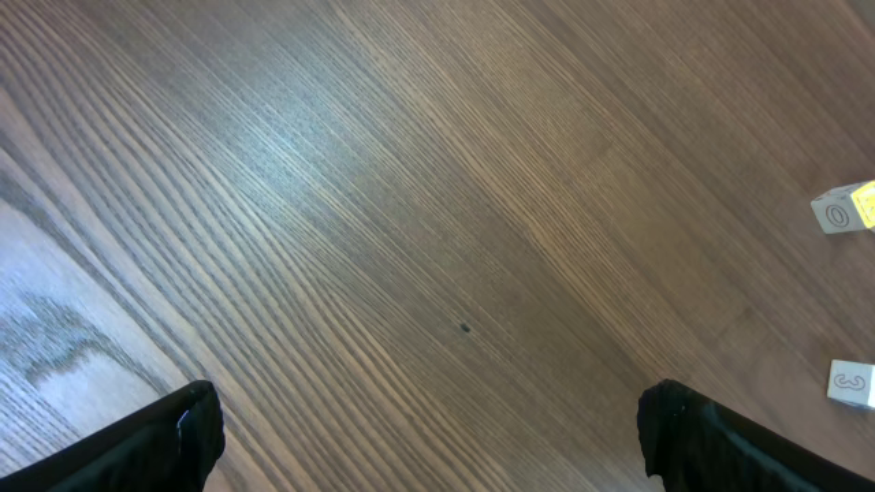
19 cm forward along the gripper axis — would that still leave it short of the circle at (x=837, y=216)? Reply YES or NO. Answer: YES
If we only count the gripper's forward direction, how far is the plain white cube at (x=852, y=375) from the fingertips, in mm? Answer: ~187 mm
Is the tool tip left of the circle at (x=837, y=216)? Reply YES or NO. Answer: YES
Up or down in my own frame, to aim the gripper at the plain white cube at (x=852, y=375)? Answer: down
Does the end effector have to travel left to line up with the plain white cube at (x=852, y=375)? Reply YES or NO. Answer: NO
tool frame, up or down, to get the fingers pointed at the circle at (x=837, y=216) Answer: down
